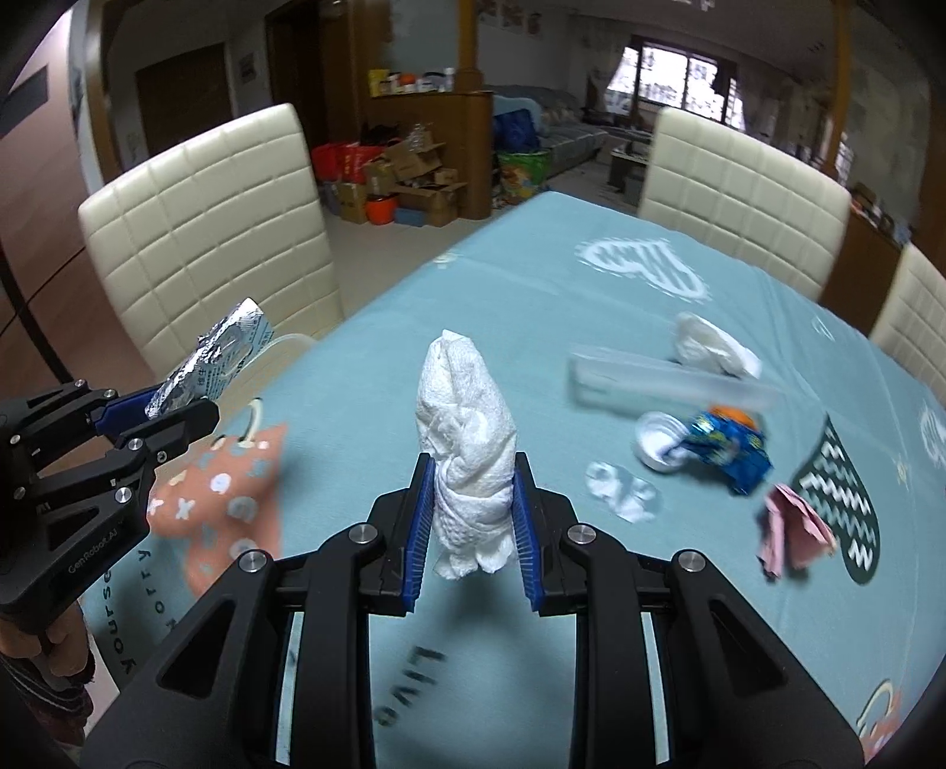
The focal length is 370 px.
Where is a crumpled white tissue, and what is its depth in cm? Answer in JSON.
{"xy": [465, 441], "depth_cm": 10.4}
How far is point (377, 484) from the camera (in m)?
0.205
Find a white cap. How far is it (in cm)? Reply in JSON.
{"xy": [654, 447], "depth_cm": 21.3}
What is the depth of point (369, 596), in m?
0.063
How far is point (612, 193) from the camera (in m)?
2.733
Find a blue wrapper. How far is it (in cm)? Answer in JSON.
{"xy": [734, 444], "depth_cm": 17.7}
